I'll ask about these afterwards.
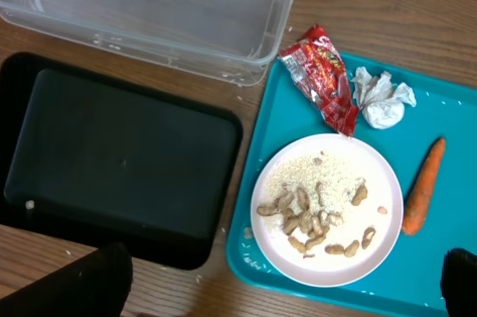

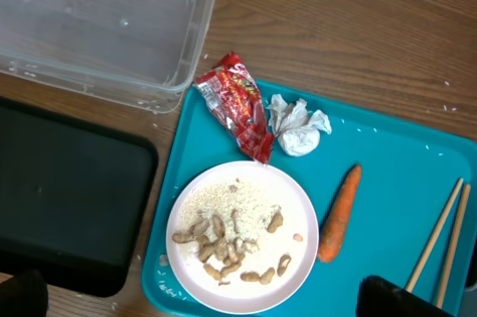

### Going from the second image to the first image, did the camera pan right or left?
left

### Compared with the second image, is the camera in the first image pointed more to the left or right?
left

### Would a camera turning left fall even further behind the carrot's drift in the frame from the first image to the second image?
no

